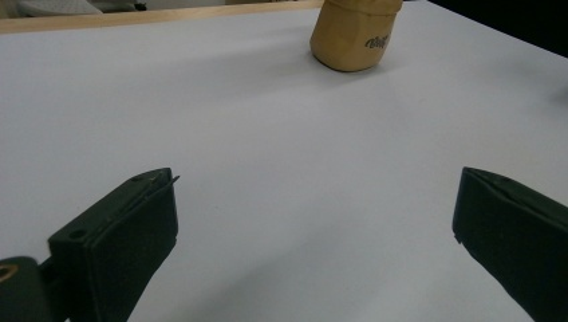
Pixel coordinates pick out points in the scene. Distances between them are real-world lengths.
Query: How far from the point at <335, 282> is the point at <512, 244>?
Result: 8.7 centimetres.
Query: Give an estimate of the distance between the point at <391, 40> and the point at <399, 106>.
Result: 17.4 centimetres.
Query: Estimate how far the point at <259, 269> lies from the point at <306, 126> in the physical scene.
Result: 12.2 centimetres.
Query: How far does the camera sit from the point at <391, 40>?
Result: 39.9 centimetres.
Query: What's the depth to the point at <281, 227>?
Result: 16.1 centimetres.
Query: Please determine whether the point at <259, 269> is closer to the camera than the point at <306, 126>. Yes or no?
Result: Yes.
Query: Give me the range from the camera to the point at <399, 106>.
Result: 27.3 centimetres.
